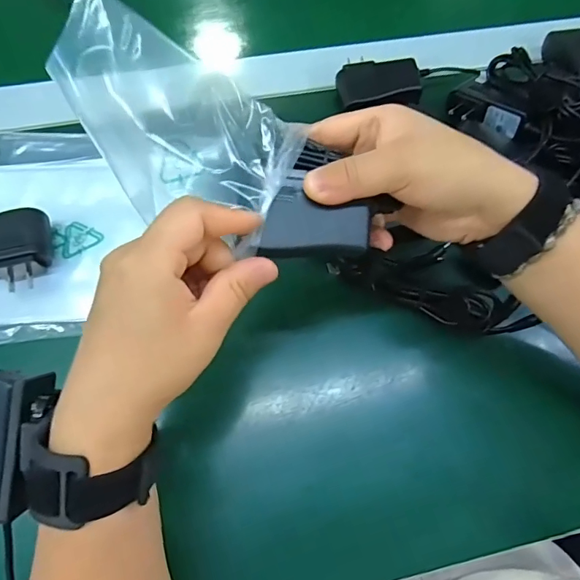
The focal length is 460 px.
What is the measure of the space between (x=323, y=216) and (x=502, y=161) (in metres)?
0.10

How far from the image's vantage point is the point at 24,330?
1.132ft

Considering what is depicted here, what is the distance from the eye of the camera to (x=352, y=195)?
0.23 m

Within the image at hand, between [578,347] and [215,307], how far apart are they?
0.22 metres

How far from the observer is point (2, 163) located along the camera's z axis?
0.40 metres

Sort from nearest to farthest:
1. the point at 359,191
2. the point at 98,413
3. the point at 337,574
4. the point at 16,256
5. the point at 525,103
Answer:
the point at 98,413 → the point at 359,191 → the point at 337,574 → the point at 16,256 → the point at 525,103

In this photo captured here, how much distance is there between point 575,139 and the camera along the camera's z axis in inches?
14.28

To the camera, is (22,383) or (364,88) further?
(364,88)

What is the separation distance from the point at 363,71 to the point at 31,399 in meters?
0.37

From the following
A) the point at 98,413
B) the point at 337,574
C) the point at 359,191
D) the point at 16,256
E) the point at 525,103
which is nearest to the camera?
the point at 98,413

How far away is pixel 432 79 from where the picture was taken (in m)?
0.43

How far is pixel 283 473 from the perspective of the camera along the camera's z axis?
0.32 metres

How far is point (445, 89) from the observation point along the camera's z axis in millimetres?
420

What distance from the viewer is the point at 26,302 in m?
0.34

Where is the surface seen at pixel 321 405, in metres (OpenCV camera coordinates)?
(0.023, 0.083, 0.337)

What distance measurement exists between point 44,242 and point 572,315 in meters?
0.36

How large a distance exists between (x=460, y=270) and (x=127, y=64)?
0.884ft

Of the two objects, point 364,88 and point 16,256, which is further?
point 364,88

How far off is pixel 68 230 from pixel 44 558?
23.7 cm

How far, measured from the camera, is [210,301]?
0.22 meters

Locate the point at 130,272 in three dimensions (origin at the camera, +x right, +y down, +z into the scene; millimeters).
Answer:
(-67, -7, 197)

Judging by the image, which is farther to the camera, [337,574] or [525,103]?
[525,103]

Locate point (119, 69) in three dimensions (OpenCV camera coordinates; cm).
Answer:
(-9.1, -11.9, 24.9)
